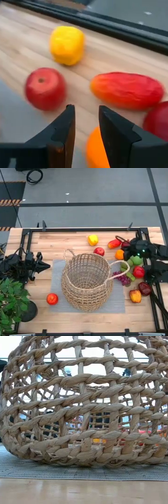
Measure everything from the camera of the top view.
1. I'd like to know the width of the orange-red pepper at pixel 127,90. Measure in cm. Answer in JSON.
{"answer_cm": 6.0}
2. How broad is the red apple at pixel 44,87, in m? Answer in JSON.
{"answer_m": 0.072}
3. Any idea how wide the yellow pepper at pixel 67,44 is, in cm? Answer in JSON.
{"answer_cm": 7.4}
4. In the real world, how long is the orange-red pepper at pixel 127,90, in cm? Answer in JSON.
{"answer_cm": 11.5}
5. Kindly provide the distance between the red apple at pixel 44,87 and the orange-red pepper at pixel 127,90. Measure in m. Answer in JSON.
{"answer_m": 0.133}
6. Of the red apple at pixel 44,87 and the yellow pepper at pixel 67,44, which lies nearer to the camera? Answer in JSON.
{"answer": "red apple"}
